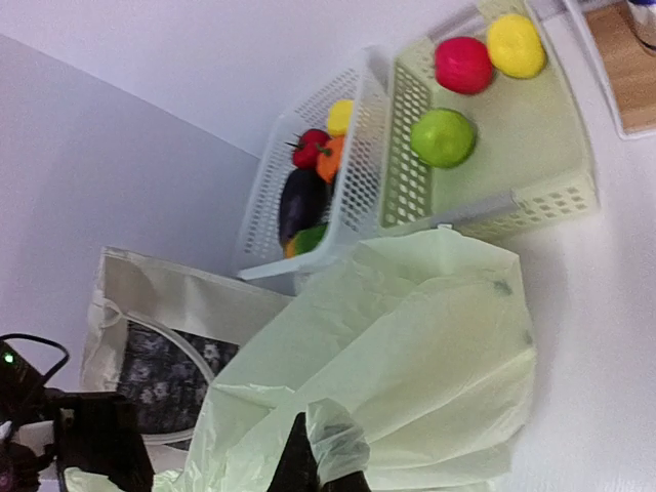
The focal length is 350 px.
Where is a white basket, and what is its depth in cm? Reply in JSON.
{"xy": [354, 209], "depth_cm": 40.1}
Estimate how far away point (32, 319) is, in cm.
49.7
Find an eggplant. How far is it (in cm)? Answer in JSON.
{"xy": [305, 195], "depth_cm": 55.9}
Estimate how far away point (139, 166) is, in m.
0.680
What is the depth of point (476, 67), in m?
0.356
